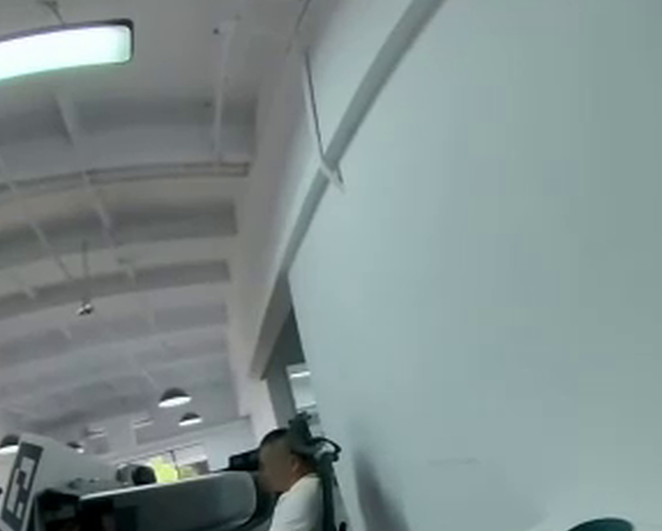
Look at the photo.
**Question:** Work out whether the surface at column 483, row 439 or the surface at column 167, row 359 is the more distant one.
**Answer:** the surface at column 167, row 359

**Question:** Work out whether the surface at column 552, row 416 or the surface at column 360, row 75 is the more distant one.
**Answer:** the surface at column 360, row 75

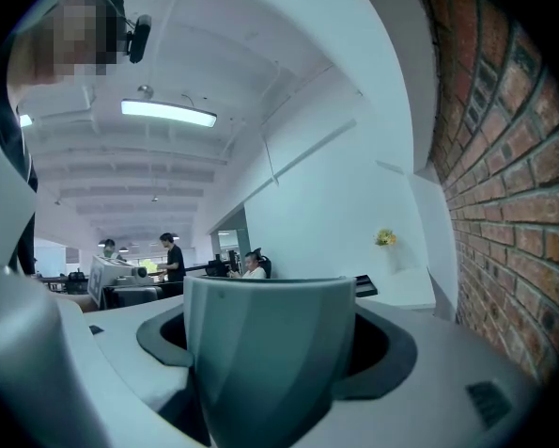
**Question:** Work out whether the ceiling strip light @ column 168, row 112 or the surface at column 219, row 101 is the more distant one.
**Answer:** the surface at column 219, row 101

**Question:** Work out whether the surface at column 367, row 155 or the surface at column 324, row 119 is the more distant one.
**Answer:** the surface at column 324, row 119

